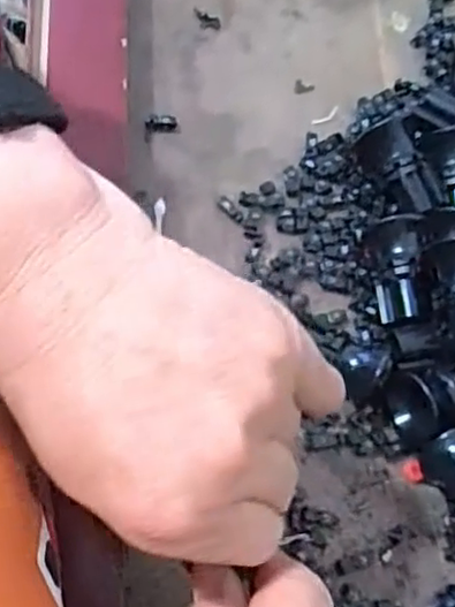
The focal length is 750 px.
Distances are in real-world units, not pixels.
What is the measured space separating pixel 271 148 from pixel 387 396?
0.136 metres

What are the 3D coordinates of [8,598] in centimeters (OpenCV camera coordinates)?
(-5.6, 7.6, 18.5)

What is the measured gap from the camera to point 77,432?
0.190 m

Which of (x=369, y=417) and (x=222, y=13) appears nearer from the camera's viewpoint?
(x=369, y=417)

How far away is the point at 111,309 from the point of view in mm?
196

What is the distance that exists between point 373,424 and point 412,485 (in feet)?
0.098

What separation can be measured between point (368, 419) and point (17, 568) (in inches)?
7.19

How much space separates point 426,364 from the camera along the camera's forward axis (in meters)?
0.336

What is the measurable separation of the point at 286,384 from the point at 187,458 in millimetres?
36

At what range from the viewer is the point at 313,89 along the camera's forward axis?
40.3 centimetres

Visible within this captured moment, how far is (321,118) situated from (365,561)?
217 millimetres

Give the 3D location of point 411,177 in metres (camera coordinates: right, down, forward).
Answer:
(0.084, -0.058, 0.365)

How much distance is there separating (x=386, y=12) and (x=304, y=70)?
65 millimetres

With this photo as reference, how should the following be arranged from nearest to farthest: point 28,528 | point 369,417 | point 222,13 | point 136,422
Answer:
point 136,422 → point 28,528 → point 369,417 → point 222,13

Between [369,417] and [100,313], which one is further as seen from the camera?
[369,417]

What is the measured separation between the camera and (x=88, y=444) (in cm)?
18.9

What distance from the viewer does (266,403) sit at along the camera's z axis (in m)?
0.200

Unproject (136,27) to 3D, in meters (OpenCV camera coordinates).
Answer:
(-0.049, -0.145, 0.397)

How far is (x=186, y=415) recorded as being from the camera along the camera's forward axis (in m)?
0.191

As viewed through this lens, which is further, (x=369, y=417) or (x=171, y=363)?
(x=369, y=417)

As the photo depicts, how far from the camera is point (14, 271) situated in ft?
0.631

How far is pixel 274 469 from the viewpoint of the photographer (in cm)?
21.6

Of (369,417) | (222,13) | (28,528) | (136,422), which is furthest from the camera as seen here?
(222,13)
